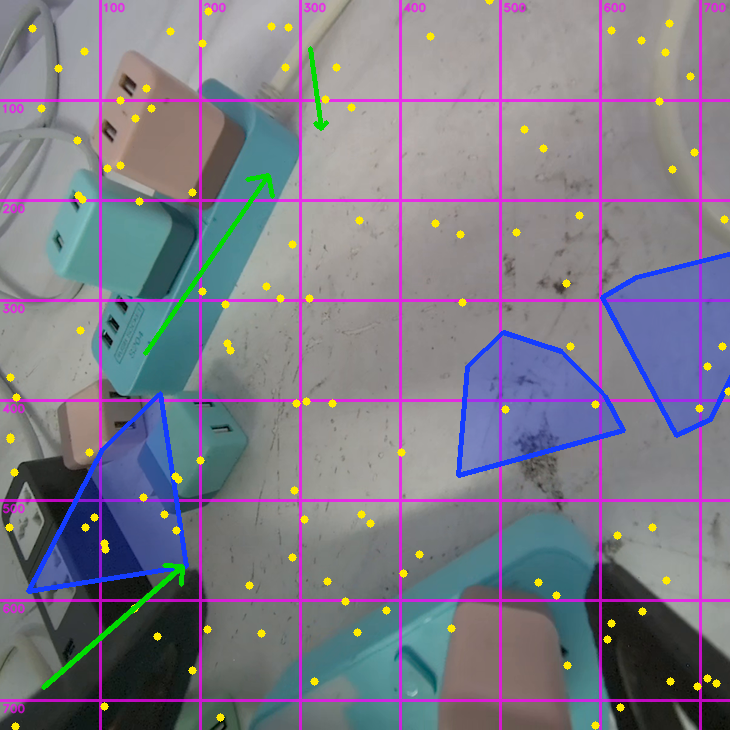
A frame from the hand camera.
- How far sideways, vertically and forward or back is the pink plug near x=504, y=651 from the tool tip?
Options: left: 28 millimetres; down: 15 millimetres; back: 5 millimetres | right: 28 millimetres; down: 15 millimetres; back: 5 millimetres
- right: 28 millimetres; down: 15 millimetres; back: 5 millimetres
